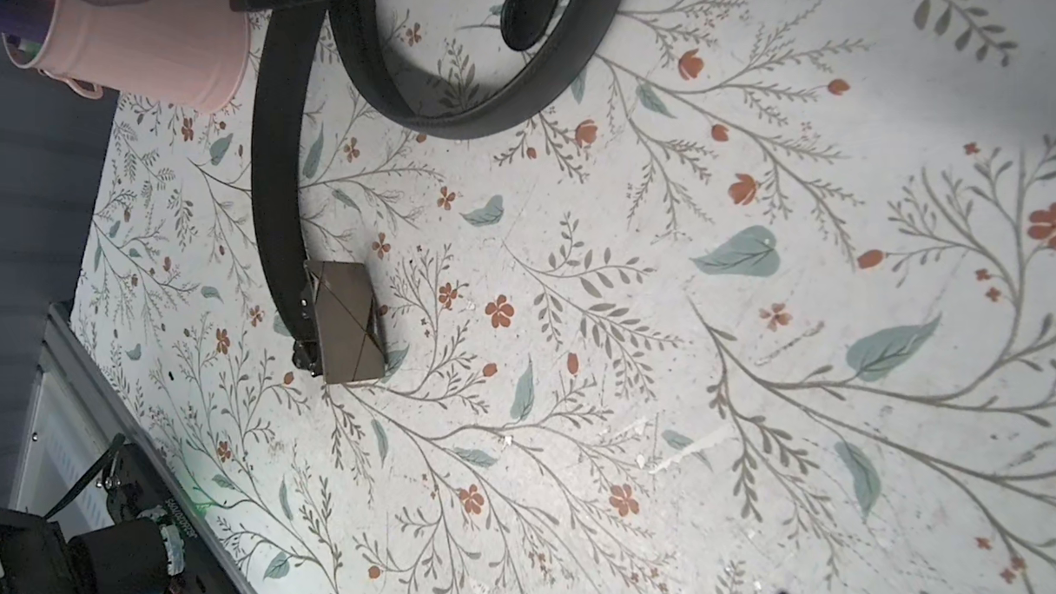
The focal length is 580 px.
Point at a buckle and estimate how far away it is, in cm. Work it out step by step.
Position in the image: (347, 322)
Endpoints: (340, 262), (356, 382)
Span in pixels = sqrt((356 - 340)^2 + (382 - 262)^2) = 121 px
Physical span: about 6.6 cm
Distance = focal length * physical span / span in pixels = 580 * 6.6 / 121 = 31.6 cm
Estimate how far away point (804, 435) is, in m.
0.227
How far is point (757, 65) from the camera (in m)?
0.236
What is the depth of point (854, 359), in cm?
21.7
